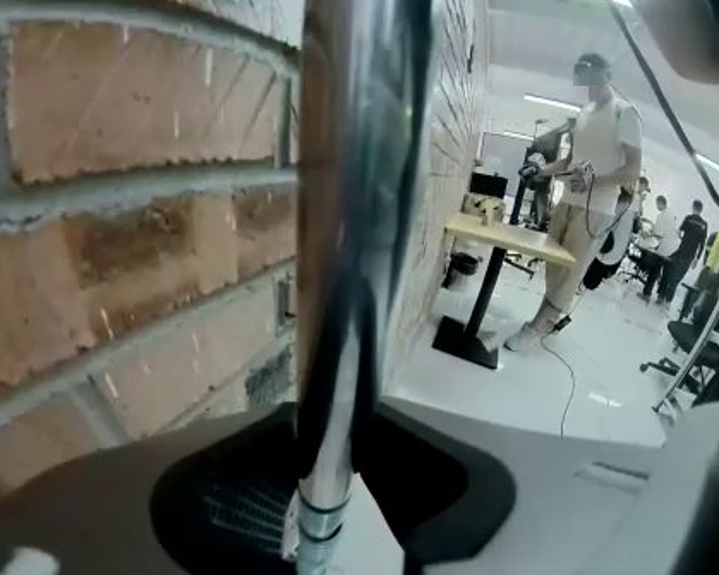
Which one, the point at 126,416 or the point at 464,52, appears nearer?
the point at 126,416

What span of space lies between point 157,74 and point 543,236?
5.857 ft

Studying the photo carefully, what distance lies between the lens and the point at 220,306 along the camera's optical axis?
0.390 feet

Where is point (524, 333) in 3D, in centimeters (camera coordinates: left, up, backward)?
(-115.3, -33.2, -168.6)

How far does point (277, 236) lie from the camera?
0.471 feet

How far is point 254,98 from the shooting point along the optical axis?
0.312ft

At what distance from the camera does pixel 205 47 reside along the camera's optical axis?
6.4 cm

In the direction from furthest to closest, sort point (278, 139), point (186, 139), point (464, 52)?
point (464, 52) → point (278, 139) → point (186, 139)

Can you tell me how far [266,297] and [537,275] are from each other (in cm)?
378.0

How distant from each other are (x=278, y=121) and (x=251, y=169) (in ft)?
0.104

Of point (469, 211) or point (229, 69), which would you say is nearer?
point (229, 69)

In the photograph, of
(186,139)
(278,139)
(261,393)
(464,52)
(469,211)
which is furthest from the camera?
(469,211)

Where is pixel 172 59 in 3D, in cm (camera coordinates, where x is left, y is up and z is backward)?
(6.3, 8.0, -5.6)

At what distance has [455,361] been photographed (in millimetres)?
1526

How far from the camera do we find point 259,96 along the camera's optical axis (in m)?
0.097

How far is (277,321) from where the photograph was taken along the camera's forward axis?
17.0cm

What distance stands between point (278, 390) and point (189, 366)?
0.102 metres

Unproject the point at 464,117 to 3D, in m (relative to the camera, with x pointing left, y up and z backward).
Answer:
(-0.441, 0.674, -0.899)

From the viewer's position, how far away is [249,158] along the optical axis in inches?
4.18

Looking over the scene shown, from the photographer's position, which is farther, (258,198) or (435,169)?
(435,169)

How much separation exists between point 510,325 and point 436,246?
1.417 m

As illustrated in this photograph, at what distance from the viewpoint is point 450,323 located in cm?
182.3

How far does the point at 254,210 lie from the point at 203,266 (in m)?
0.040
